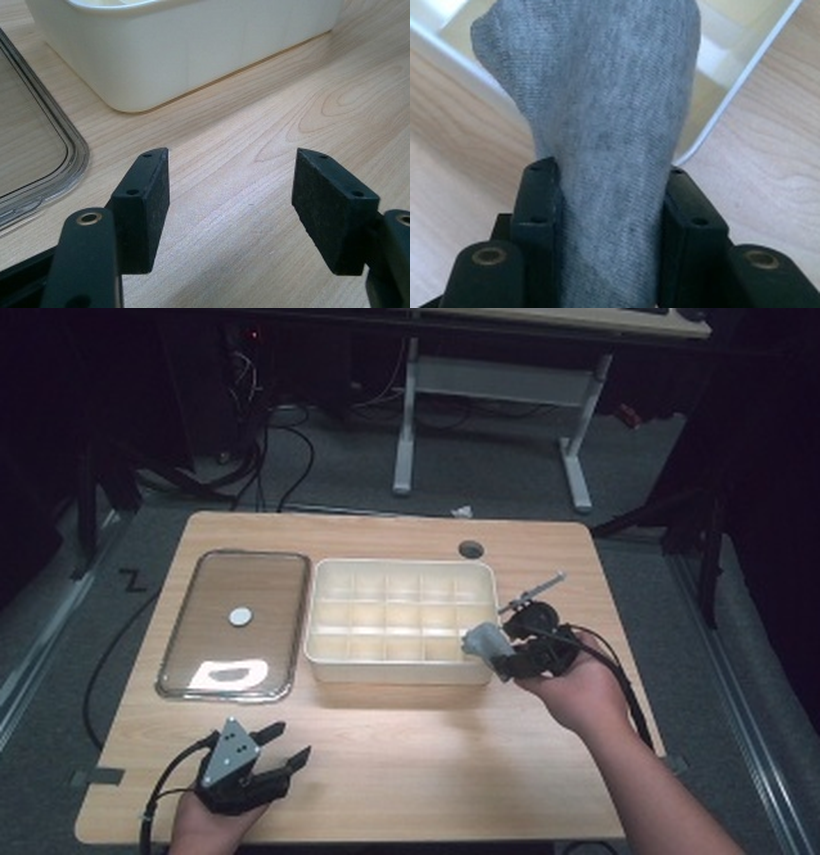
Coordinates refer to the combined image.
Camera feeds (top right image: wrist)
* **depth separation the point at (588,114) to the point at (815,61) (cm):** 17.0
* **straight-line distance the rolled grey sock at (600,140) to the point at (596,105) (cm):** 0.7
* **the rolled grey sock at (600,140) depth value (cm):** 8.3
